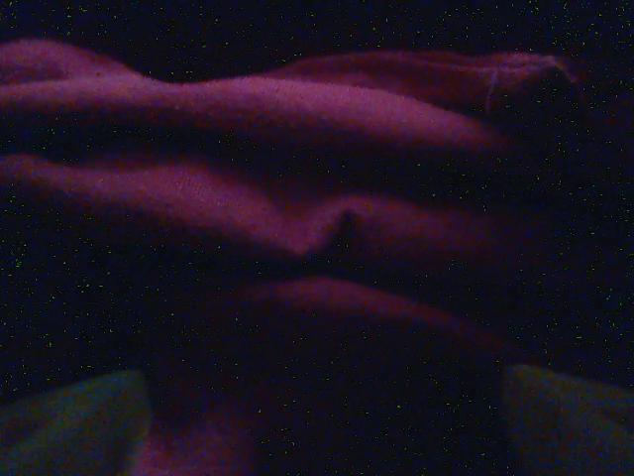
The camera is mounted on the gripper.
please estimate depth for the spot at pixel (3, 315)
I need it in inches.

roughly 3.3in

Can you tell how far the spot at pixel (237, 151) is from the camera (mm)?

roughly 89mm

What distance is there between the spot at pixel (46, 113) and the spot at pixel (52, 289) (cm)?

roughly 5.1cm

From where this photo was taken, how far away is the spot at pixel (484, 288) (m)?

roughly 0.089m

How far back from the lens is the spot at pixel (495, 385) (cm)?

roughly 9.2cm

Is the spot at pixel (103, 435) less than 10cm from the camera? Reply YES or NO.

YES

